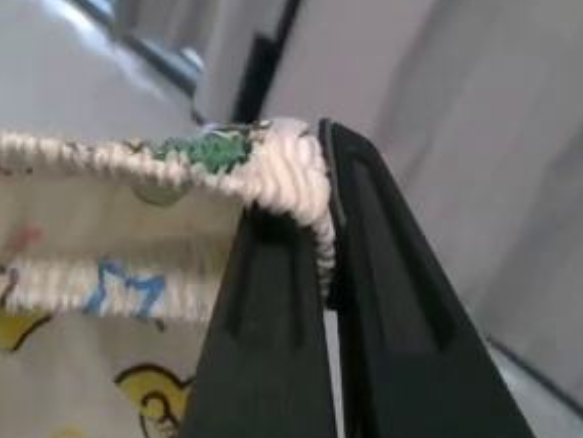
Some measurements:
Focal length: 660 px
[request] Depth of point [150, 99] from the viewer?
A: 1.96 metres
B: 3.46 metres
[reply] A
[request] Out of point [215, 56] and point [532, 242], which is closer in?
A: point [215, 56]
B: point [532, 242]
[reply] B
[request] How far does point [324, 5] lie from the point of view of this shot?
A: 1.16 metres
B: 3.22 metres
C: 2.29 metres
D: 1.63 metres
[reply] D
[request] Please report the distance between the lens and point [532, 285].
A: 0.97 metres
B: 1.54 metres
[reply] B
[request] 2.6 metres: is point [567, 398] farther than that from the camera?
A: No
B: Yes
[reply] A
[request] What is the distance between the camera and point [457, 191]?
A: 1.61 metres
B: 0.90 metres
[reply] A
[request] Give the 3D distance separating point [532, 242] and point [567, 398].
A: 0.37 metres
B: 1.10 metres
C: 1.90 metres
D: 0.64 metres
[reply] A
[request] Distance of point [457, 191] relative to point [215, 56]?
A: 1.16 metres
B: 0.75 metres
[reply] B
